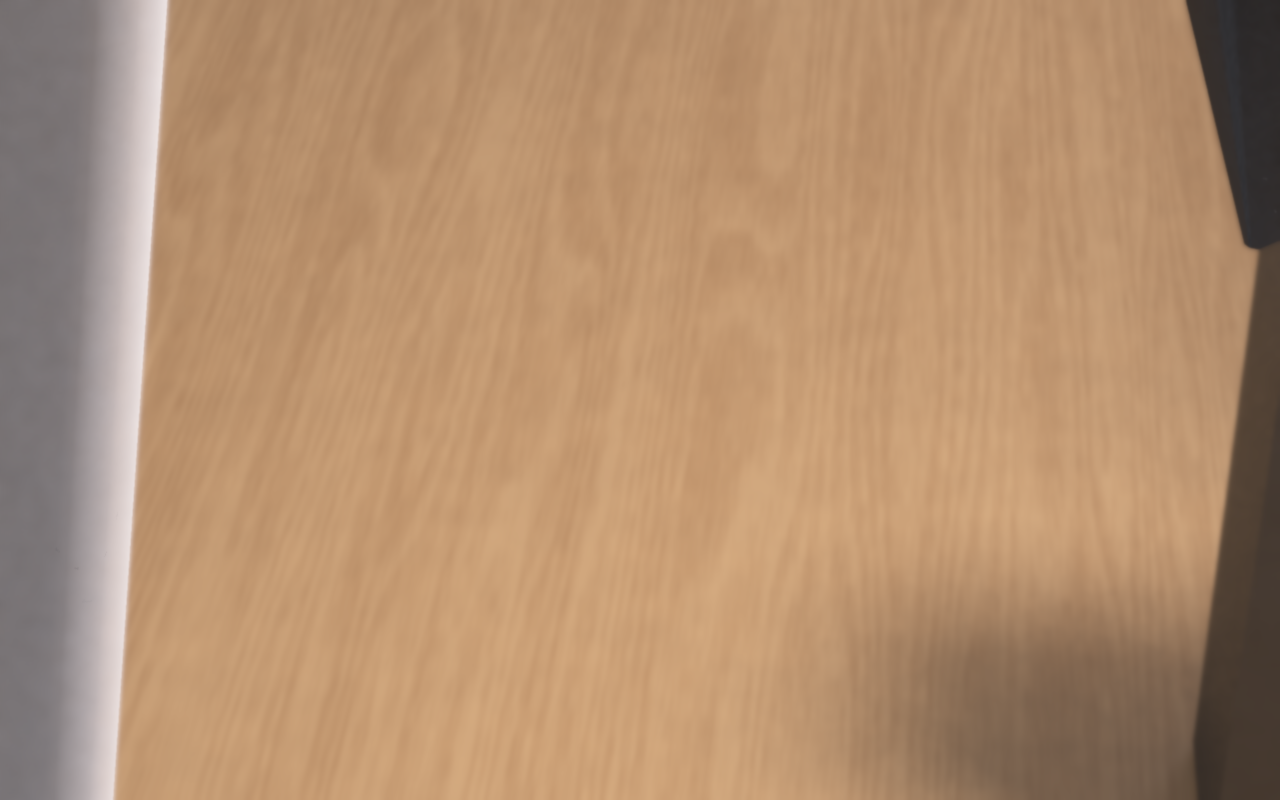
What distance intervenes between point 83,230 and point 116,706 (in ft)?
0.345

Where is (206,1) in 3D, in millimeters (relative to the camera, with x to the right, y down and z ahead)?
(-459, -421, 3075)

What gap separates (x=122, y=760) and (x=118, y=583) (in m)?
1.691

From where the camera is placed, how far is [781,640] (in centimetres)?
223.3

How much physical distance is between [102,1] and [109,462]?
0.084m

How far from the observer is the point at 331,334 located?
8.444 ft

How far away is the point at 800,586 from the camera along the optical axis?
2285 millimetres

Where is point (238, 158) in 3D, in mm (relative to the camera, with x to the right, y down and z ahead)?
(-389, -234, 2817)

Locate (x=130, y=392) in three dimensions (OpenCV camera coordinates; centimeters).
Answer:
(-8.1, -0.1, 46.5)

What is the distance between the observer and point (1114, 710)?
7.101ft

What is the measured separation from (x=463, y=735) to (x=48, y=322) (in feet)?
5.683

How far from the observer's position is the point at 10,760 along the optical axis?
0.487m

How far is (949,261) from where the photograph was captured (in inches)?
104.52

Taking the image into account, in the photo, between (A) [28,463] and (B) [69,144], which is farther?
(A) [28,463]

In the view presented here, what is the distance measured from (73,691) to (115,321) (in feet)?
0.238

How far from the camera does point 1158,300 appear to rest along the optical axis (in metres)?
2.599

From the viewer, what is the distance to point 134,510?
2.374m

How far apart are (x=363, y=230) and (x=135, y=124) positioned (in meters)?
2.288

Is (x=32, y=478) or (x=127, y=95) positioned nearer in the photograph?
(x=127, y=95)

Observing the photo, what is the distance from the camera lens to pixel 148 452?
2.438m
